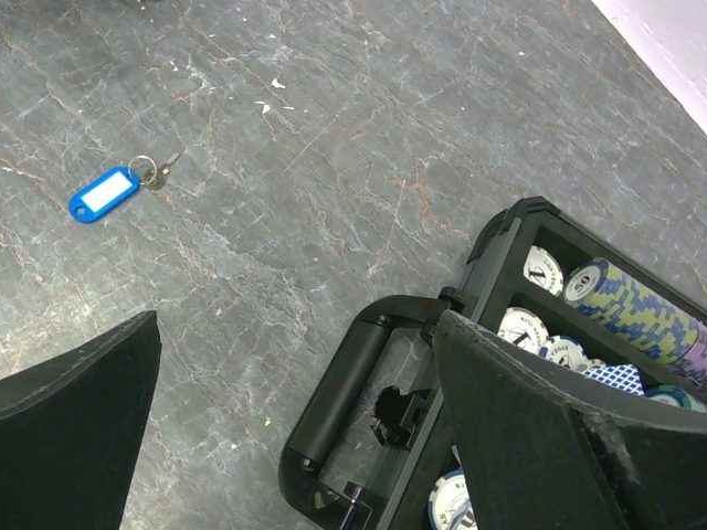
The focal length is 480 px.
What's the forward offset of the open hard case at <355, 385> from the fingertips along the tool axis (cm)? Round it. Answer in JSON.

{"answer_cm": 4}

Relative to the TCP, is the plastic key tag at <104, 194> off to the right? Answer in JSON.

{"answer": false}

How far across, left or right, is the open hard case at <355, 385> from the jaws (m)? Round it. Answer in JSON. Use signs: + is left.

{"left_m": -0.03}

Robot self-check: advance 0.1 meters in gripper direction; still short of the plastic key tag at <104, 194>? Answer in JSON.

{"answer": true}

